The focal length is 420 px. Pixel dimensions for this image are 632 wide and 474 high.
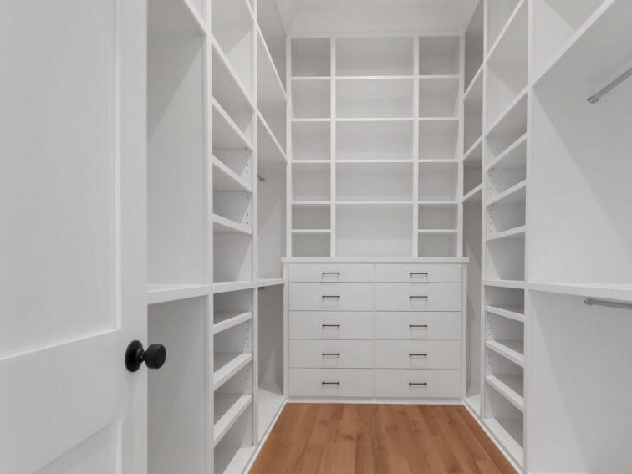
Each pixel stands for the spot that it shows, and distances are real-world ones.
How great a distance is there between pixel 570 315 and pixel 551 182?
21.6 inches

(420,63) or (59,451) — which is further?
(420,63)

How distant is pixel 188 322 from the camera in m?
1.39

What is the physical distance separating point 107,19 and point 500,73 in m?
2.24

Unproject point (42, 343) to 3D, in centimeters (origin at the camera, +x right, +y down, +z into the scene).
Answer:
(-35, 13, 55)

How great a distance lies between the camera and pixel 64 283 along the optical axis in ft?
1.97

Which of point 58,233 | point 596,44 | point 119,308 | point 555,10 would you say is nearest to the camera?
point 58,233

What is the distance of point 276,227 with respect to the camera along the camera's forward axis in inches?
128

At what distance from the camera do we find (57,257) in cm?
59

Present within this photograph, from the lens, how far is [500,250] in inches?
92.2

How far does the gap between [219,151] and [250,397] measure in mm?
1160

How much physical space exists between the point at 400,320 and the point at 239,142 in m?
1.55

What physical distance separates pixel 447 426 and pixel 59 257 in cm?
225

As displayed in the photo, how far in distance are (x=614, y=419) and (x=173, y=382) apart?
171cm

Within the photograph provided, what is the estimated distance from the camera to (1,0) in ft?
1.61

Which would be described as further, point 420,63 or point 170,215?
point 420,63

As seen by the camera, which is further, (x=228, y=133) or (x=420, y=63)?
(x=420, y=63)

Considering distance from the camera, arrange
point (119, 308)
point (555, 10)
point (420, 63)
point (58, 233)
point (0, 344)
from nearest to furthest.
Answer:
1. point (0, 344)
2. point (58, 233)
3. point (119, 308)
4. point (555, 10)
5. point (420, 63)

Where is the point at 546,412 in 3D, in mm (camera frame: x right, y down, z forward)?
(939, 715, 1637)

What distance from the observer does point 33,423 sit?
0.52m

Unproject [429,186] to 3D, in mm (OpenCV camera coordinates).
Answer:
(879, -393, 3160)

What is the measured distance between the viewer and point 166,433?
139 cm

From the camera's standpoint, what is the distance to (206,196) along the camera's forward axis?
1.38 meters
